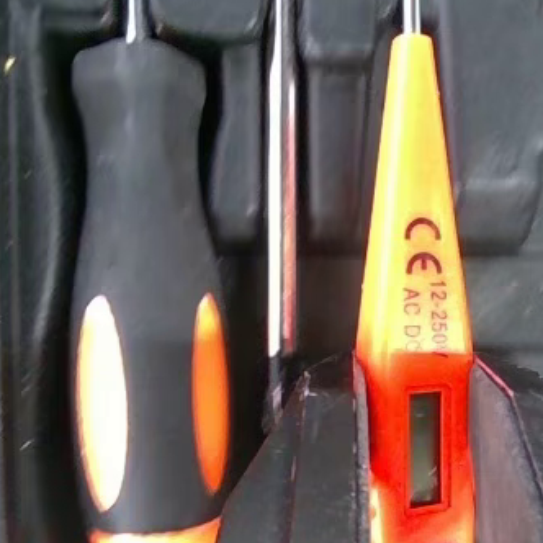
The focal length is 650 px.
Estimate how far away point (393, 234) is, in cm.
9.5
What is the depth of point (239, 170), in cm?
10.1
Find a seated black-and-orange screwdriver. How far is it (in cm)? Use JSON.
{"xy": [148, 388], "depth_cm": 9.0}
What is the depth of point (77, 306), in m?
0.09
